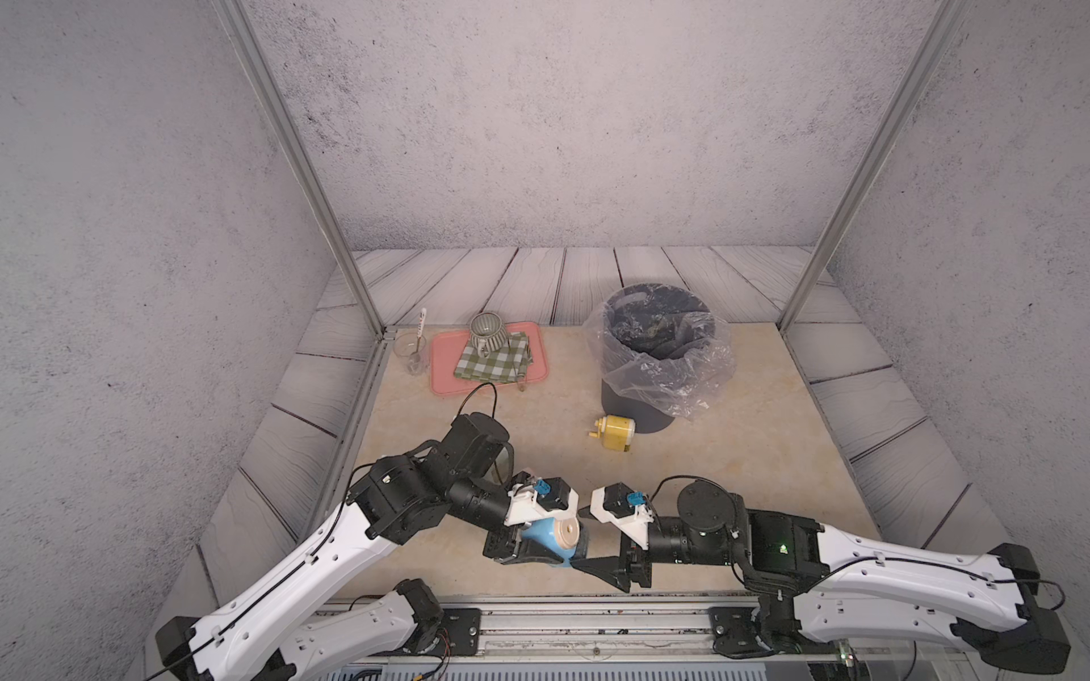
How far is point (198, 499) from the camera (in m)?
0.651
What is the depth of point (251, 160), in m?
0.775
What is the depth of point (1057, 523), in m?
0.587
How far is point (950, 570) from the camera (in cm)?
44.7
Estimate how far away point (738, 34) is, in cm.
75.1
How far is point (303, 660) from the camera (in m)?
0.481
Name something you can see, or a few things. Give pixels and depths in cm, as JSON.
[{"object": "dark grey trash bin", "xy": [656, 337], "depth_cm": 97.4}, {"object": "clear glass with stick", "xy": [412, 345], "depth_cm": 112.6}, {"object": "clear plastic bin liner", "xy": [659, 341], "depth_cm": 99.1}, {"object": "aluminium mounting rail", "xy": [454, 630], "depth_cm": 74.2}, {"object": "pink plastic tray", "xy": [447, 346], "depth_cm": 118.8}, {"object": "green checkered cloth", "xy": [511, 362], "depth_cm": 113.2}]
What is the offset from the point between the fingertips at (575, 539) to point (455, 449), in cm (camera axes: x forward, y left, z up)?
-10.7, 14.1, 14.9
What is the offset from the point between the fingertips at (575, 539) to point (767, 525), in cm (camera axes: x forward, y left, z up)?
-9.0, -22.3, 5.6
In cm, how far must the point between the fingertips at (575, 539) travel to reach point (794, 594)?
26.7
